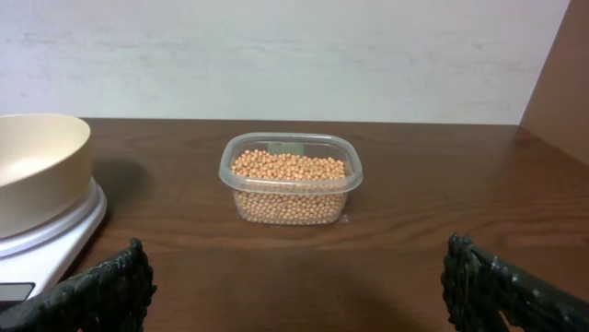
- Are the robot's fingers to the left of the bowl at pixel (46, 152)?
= No
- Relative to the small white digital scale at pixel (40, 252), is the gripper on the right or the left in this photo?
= right
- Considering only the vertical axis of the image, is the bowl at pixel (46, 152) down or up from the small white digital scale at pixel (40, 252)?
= up
